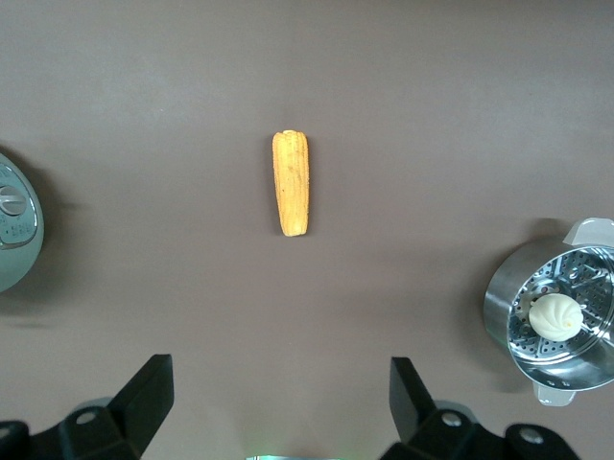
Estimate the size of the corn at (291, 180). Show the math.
Actual span ≈ 15.1 cm
Edges: (289, 130), (294, 234)
Span in pixels = √((294 - 289)² + (234 - 130)²) = 104 px
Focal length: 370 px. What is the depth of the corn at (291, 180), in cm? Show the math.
Depth = focal length × actual span / span in pixels = 370 × 15.1 / 104 = 53.7 cm
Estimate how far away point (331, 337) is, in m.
0.634
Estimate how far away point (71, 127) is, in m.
0.555
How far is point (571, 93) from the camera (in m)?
0.561
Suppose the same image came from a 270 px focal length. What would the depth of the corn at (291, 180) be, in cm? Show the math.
Depth = focal length × actual span / span in pixels = 270 × 15.1 / 104 = 39.2 cm
